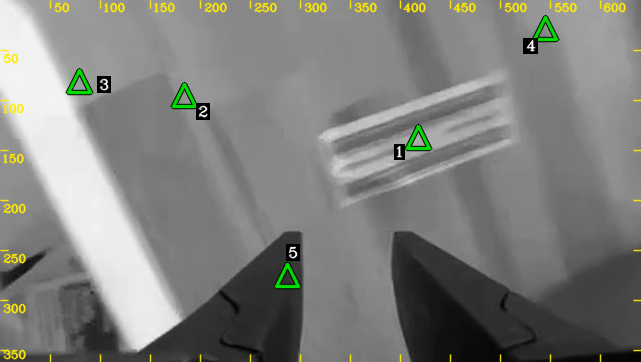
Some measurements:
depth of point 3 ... 7.2 in
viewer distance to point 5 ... 3.3 in
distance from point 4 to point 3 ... 8.2 in
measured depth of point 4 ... 8.9 in
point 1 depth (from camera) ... 8.7 in
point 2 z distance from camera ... 7.6 in
